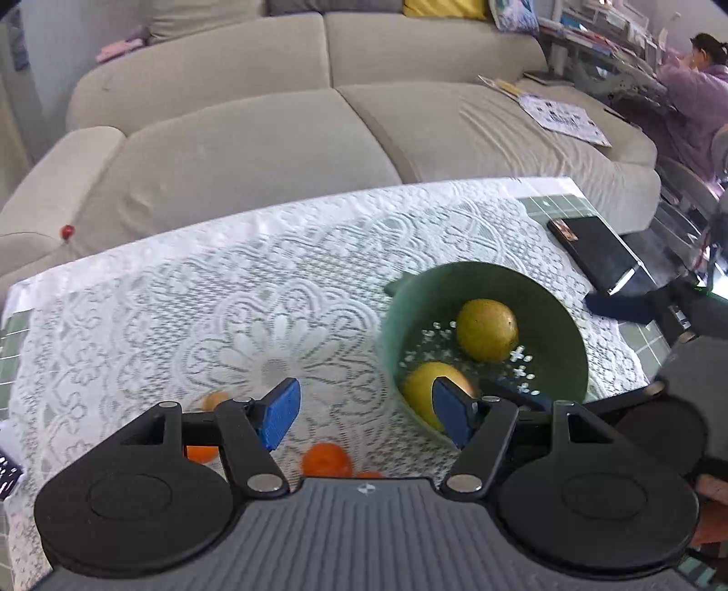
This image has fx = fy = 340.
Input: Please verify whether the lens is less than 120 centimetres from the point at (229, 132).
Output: Yes
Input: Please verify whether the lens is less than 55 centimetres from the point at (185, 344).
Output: Yes
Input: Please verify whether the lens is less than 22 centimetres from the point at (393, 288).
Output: No
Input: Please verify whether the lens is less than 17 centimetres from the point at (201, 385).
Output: No
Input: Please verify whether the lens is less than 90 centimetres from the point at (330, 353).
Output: Yes
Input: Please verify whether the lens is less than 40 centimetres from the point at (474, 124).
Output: No
